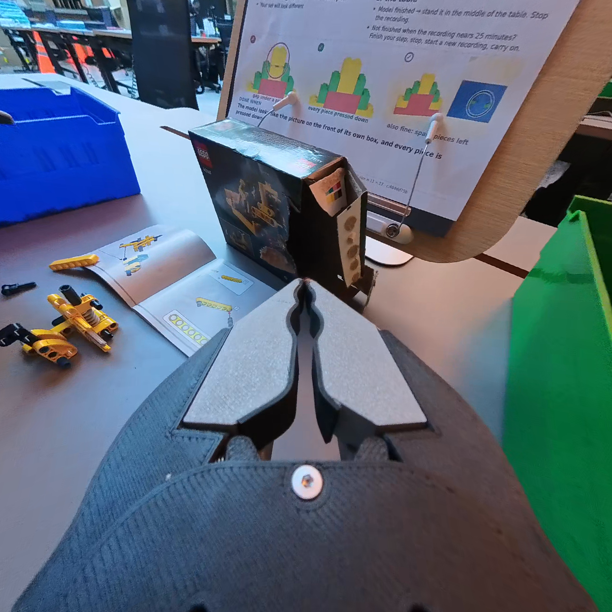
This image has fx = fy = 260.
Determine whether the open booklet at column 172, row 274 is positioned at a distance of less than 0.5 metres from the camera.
yes
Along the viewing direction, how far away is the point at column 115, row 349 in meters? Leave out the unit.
0.209
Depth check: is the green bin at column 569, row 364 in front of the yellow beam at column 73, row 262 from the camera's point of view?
yes
